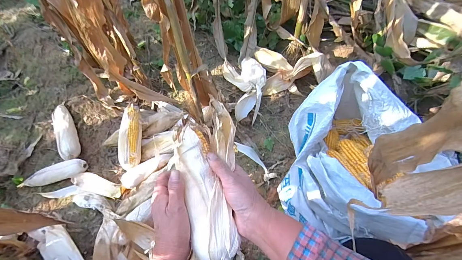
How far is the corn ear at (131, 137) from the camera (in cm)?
76.6
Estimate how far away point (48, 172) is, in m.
0.77
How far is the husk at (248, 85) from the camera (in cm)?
90.4
